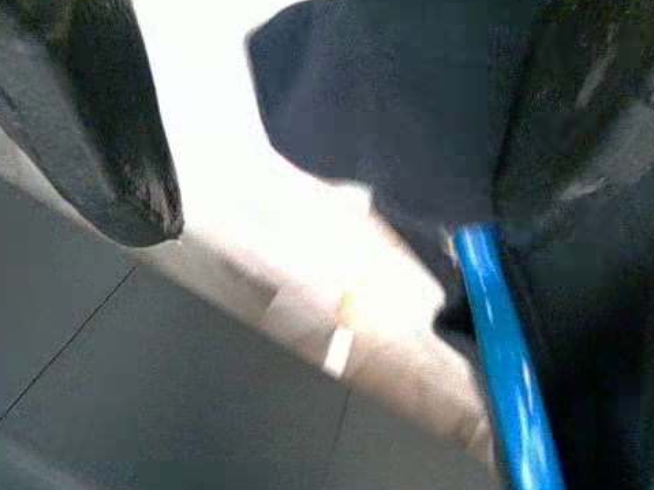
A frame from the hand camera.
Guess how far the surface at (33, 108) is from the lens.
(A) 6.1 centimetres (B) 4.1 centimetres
(A) 6.1 centimetres
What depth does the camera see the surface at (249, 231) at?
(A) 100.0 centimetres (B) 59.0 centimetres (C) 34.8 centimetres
(A) 100.0 centimetres
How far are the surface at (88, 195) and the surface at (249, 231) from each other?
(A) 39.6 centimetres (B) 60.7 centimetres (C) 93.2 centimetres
(C) 93.2 centimetres
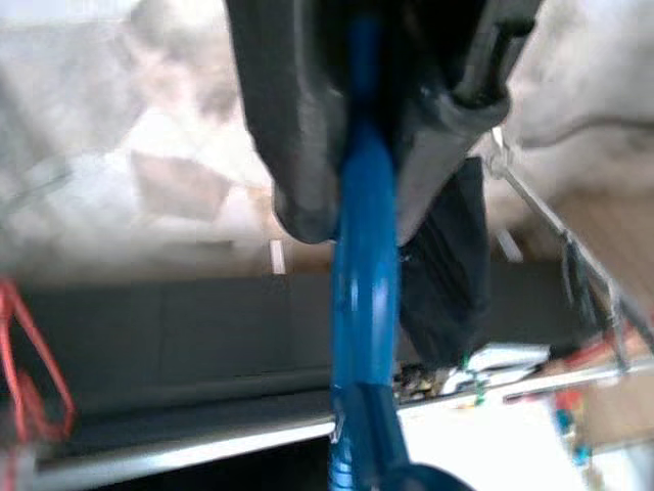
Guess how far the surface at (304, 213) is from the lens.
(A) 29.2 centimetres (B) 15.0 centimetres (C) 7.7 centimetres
(C) 7.7 centimetres
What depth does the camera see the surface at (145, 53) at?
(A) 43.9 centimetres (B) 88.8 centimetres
(B) 88.8 centimetres
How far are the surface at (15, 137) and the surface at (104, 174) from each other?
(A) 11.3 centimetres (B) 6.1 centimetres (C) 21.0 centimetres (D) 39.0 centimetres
(C) 21.0 centimetres
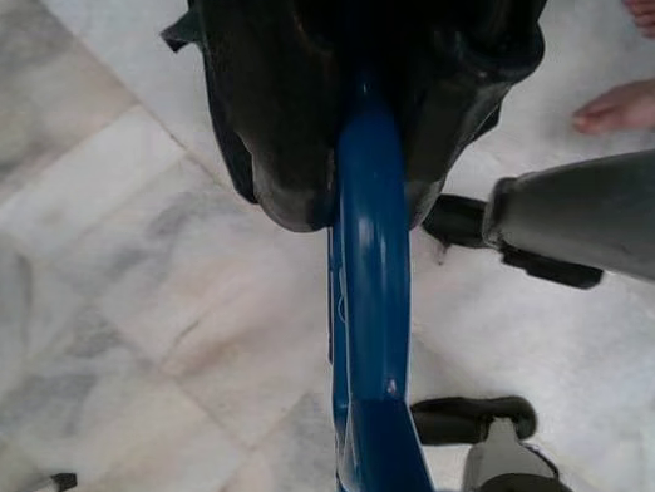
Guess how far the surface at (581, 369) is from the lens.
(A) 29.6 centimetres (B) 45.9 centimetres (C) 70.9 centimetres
(C) 70.9 centimetres
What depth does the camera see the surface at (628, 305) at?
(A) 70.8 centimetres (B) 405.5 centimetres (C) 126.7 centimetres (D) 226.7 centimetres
(A) 70.8 centimetres
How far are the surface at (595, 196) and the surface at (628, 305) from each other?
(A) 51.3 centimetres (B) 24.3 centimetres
(A) 51.3 centimetres
